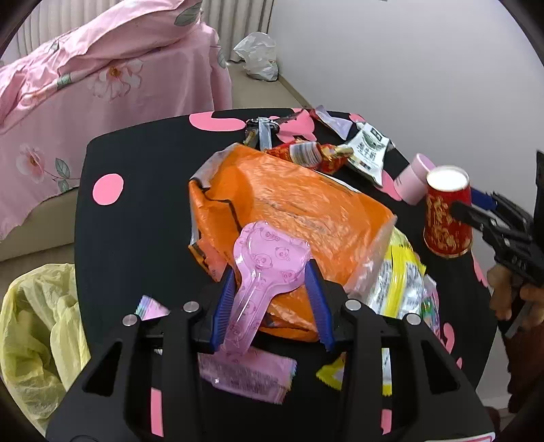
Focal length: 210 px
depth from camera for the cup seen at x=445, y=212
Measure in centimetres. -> 15.1
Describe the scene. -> A dark table with pink spots is scattered with crumpled wrappers and packets, including a big orange one in the middle. A gripper at the bottom holds a bottle with a purple pump top, while another gripper on the right is at a reddish cylindrical object. Pink floral fabric and a pale wall are in the background.
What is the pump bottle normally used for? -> Dispensing liquid, such as soap
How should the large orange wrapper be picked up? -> Pinch a raised fold or edge gently, since the thin wrapper can crumple or slip.
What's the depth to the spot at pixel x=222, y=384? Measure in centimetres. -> 9.9
